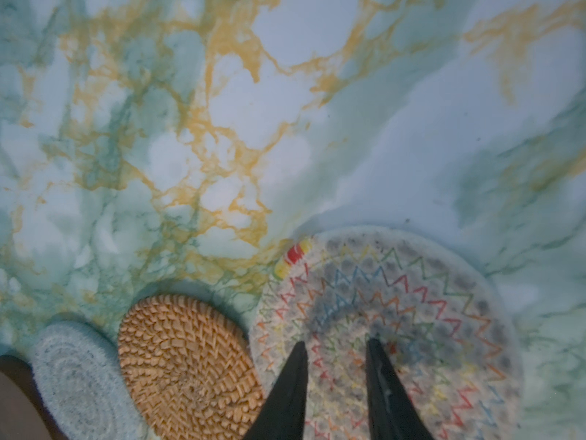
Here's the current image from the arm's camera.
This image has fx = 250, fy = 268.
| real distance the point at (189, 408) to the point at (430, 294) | 15.1 cm. |
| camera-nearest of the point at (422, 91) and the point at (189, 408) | The point at (422, 91). |
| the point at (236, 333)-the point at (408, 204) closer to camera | The point at (408, 204). |
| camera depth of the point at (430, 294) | 7.9 cm. |
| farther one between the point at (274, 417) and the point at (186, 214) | The point at (186, 214). |
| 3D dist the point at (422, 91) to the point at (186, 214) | 11.2 cm. |
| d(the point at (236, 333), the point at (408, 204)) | 9.8 cm. |
